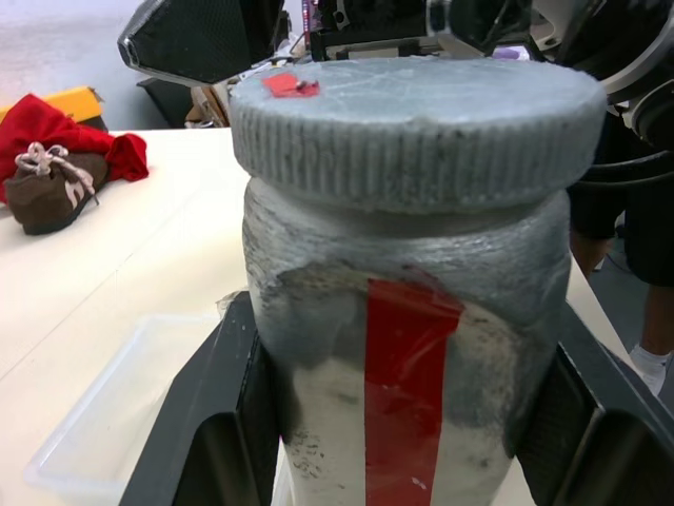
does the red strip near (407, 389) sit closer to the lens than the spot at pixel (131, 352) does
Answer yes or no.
Yes.
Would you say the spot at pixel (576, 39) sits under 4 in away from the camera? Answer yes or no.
No.
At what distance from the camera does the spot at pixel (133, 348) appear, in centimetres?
About 31.1 cm.
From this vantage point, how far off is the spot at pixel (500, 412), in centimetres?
About 6.3 cm.
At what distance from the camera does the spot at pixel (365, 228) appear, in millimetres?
About 53 mm.
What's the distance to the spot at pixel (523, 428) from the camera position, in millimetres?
About 69 mm.
